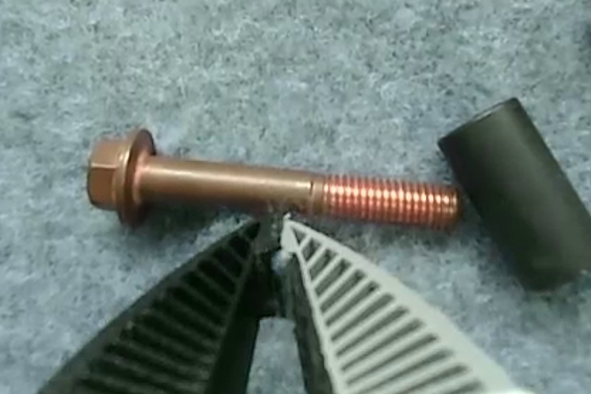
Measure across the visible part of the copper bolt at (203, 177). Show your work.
Real size ≈ 6.4 cm
Endpoints: (88, 175), (407, 181)
Apparent size = √((407 − 88)² + (181 − 175)²) = 319 px
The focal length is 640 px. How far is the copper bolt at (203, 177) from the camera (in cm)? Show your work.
Depth = focal length × real size / apparent size = 640 × 6.4 / 319 = 12.8 cm
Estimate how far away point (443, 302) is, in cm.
13.3
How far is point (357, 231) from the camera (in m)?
0.136
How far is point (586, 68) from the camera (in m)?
0.134
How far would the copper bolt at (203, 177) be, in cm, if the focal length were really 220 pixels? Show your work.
Depth = focal length × real size / apparent size = 220 × 6.4 / 319 = 4.4 cm
